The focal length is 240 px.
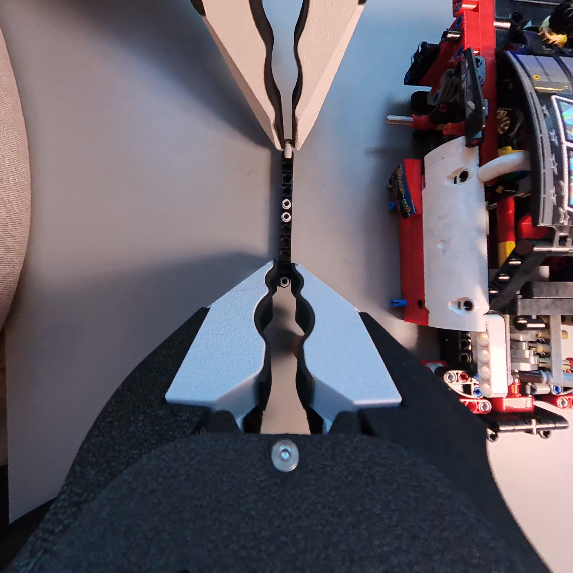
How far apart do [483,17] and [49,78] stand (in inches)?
9.65

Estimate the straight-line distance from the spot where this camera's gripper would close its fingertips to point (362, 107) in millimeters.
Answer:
120

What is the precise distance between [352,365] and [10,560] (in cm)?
19.8

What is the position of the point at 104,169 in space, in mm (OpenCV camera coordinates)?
(-113, -72, 149)

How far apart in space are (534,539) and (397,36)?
0.354 meters

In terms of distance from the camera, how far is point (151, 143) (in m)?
0.152

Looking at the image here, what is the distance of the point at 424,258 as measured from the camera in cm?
13.6

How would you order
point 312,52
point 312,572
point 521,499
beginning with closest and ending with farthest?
point 312,572 < point 312,52 < point 521,499

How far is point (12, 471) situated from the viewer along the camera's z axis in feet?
0.451

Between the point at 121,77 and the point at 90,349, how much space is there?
0.170 meters

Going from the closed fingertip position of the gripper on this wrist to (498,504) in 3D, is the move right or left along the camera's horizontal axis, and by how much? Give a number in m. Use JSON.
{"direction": "right", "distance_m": 0.041}

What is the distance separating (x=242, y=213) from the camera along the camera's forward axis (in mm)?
155

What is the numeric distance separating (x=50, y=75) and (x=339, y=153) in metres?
0.186

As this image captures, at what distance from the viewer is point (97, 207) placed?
14.8 cm

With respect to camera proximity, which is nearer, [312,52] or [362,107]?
[312,52]

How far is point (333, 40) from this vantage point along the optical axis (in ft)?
0.321

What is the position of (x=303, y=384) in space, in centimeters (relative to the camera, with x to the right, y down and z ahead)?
(0.5, 3.0, 7.5)

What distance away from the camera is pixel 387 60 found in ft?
0.545

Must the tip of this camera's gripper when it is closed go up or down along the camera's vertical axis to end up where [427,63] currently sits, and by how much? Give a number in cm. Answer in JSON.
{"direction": "up", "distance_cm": 11.7}

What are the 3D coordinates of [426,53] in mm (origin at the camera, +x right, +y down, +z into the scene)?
(80, -133, 137)

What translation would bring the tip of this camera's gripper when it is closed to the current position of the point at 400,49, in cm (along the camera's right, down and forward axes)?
(7.9, -15.0, 1.5)

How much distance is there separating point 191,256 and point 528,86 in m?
0.180

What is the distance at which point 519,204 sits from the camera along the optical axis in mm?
146

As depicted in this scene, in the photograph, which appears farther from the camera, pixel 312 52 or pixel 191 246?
pixel 191 246

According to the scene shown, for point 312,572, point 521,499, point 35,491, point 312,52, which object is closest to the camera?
point 312,572

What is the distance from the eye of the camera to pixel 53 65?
148 millimetres

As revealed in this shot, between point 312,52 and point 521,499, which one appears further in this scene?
point 521,499
